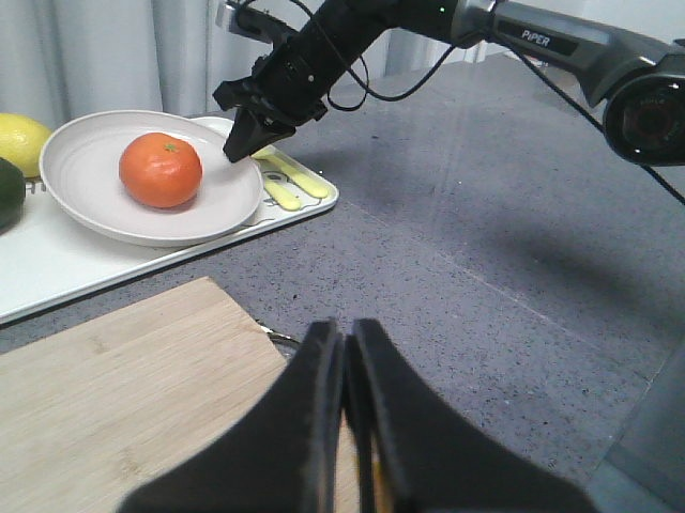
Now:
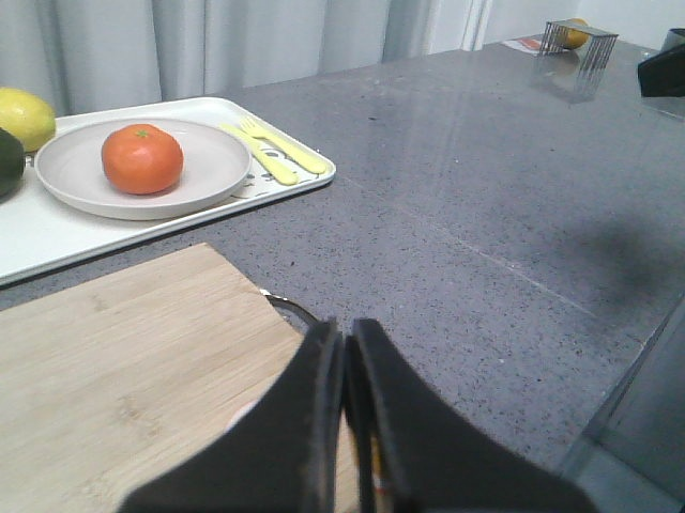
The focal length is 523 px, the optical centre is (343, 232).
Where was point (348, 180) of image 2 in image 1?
[350, 204]
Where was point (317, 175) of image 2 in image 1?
[319, 200]
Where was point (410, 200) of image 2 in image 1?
[413, 225]
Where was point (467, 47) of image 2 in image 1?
[469, 59]
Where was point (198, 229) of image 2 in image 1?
[200, 260]
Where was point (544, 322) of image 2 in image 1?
[549, 358]
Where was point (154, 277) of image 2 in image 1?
[155, 315]
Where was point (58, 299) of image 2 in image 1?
[58, 341]
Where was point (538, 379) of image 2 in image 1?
[545, 422]
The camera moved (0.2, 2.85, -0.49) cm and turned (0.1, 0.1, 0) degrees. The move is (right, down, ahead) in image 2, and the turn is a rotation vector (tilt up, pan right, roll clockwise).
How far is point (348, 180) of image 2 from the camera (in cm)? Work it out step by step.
Match in image 1: (350, 204)
Lens distortion: small
Corrected for the turn = (350, 204) rotated by (-0.1, -0.1, 0) degrees = (349, 205)
Shift in y = 205 - 180 = 25 px
Pixels from centre = 205 - 232 = -27 px
Depth = (focal length × move down - pixels from centre × move ahead) / shift = (523 × 2.85 - (-27) × (-0.49)) / 25 = (1490.55 - 13.23) / 25 = 1477.32 / 25 = 59.1 cm
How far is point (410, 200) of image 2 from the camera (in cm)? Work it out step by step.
Match in image 1: (413, 225)
Lens distortion: small
Corrected for the turn = (413, 225) rotated by (-0.1, -0.1, 0) degrees = (412, 226)
Shift in y = 226 - 200 = 26 px
Pixels from centre = 226 - 232 = -6 px
Depth = (focal length × move down - pixels from centre × move ahead) / shift = (523 × 2.85 - (-6) × (-0.49)) / 26 = (1490.55 - 2.94) / 26 = 1487.61 / 26 = 57.2 cm
